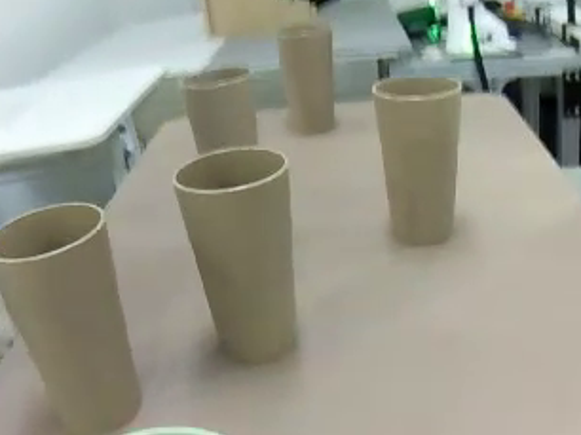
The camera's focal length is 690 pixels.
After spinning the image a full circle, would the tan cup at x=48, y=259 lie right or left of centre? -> left
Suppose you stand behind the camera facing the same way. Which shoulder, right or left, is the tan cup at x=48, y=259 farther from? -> right
